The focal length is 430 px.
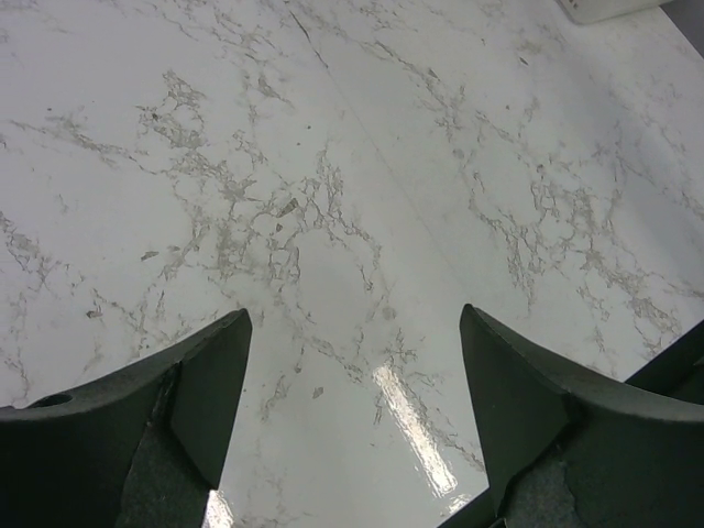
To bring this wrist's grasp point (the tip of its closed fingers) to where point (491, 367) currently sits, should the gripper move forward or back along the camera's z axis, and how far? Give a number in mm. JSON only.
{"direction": "back", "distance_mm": 34}

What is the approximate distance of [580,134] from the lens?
507 mm

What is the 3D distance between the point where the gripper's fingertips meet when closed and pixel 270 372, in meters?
0.228

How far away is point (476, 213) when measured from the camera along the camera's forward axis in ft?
1.452

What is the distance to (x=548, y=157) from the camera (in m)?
0.486

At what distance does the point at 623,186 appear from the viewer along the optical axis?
1.620ft

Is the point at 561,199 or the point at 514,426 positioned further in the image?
the point at 561,199

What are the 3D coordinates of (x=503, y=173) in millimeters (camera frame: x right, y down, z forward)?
(157, -100, 466)

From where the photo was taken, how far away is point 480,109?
1.601 ft

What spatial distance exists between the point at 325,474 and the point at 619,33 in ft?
2.166

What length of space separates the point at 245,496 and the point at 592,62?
2.060 ft

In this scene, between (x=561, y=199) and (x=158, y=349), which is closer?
(x=158, y=349)

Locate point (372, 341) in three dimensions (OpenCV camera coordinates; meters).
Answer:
(0.012, 0.067, 0.380)

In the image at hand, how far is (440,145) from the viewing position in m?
0.461

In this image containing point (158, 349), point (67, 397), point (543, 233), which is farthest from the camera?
point (543, 233)

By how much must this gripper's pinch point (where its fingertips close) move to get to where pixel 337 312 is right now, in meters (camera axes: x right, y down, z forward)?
(-0.017, 0.023, 0.232)

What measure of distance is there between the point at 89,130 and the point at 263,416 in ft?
0.989

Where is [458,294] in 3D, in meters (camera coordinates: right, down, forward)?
(0.095, 0.027, 0.410)

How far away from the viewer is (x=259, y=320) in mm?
366

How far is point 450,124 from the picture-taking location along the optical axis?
47.3 centimetres

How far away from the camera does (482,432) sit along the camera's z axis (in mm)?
123

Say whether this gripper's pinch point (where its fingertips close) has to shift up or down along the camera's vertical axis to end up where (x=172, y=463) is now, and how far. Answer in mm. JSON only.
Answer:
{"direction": "down", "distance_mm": 22}

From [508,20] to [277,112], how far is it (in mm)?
335

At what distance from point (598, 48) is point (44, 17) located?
2.107ft

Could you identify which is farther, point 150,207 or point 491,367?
point 150,207

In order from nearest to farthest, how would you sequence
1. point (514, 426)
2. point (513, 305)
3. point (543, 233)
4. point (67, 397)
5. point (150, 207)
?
point (67, 397), point (514, 426), point (150, 207), point (513, 305), point (543, 233)

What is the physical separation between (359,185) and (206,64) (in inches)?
7.93
